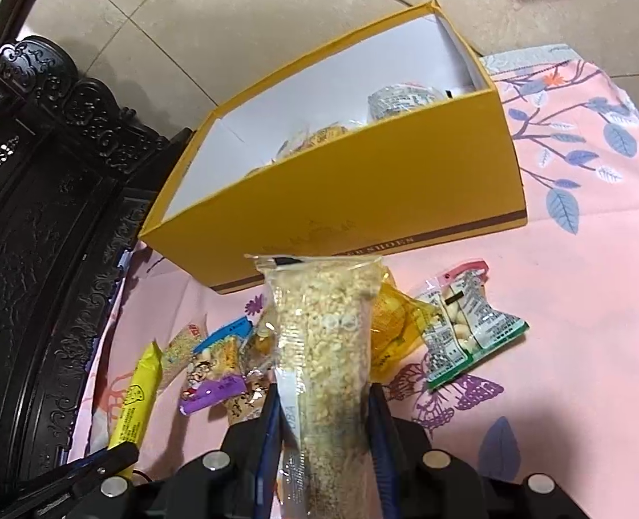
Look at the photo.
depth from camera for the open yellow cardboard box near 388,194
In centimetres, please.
23.0cm
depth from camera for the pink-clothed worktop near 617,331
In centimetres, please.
15.4cm
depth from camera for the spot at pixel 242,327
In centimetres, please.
28.9cm
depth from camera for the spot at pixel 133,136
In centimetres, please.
48.8cm
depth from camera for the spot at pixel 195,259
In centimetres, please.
33.2cm
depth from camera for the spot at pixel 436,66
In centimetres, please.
34.4cm
